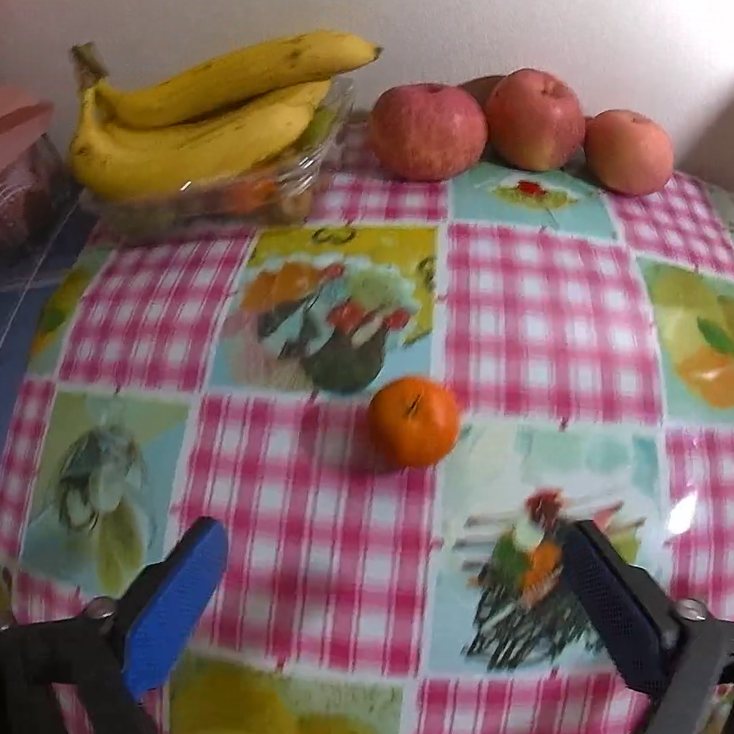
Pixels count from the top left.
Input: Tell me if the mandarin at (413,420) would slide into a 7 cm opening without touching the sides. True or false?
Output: true
